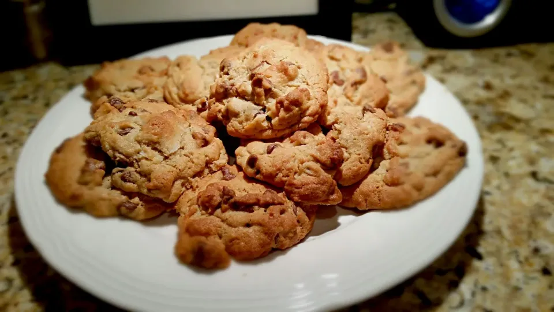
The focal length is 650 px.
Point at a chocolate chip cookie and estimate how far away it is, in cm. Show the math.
Pixel: (237, 220)
Opposite edges: (178, 226), (314, 213)
Size in pixels = √((314 − 178)² + (226 − 213)²) = 137 px
Real size ≈ 6.7 cm
Depth = focal length × real size / size in pixels = 650 × 6.7 / 137 = 31.8 cm
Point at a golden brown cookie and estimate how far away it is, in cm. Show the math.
Pixel: (156, 147)
Opposite edges: (85, 132), (225, 162)
Size in pixels = √((225 − 85)² + (162 − 132)²) = 143 px
Real size ≈ 7.4 cm
Depth = focal length × real size / size in pixels = 650 × 7.4 / 143 = 33.6 cm
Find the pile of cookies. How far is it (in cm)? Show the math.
Pixel: (253, 141)
Opposite edges: (51, 159), (458, 138)
Size in pixels = √((458 − 51)² + (159 − 138)²) = 408 px
Real size ≈ 21.3 cm
Depth = focal length × real size / size in pixels = 650 × 21.3 / 408 = 33.9 cm
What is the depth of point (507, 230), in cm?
38.2
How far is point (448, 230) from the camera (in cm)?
32.3
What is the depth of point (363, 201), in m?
0.34
